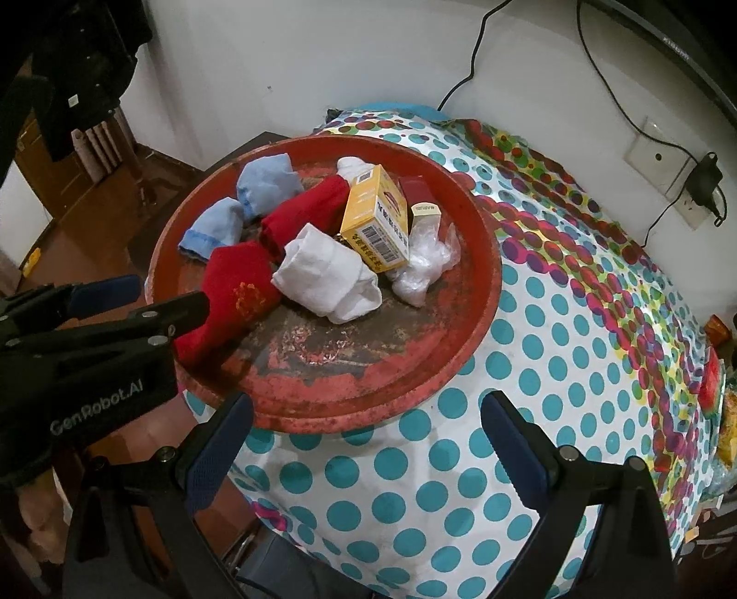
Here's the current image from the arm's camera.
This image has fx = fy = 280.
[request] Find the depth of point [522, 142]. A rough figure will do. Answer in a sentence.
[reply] From where the picture was taken, point [522, 142] is about 13 inches away.
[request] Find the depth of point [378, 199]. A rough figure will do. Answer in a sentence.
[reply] From where the picture was taken, point [378, 199] is about 8 inches away.
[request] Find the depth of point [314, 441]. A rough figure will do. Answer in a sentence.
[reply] From where the picture was taken, point [314, 441] is about 7 inches away.
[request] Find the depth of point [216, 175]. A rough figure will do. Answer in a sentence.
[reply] From where the picture was taken, point [216, 175] is about 10 inches away.
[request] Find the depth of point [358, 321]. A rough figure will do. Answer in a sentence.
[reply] From where the picture was taken, point [358, 321] is about 9 inches away.
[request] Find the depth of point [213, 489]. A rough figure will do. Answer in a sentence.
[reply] From where the picture was taken, point [213, 489] is about 3 inches away.
